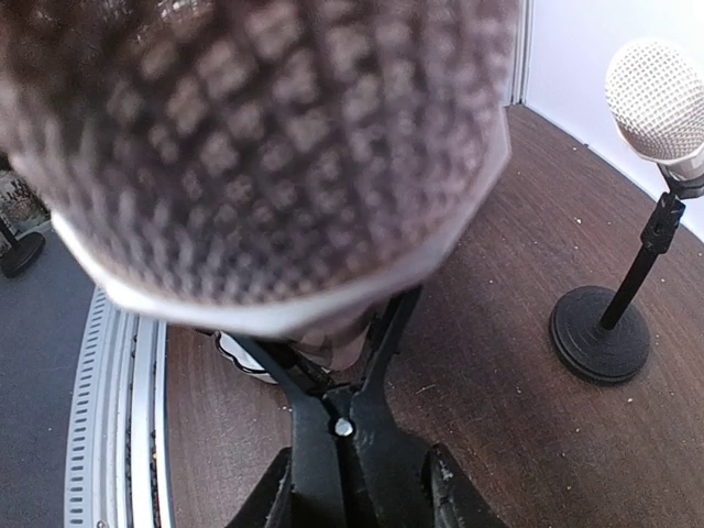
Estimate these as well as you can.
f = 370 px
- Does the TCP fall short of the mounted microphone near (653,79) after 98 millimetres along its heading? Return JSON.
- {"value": false}
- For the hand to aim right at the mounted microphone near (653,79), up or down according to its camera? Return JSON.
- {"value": "up"}
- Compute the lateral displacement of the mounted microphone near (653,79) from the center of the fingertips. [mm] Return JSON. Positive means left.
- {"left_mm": -103}
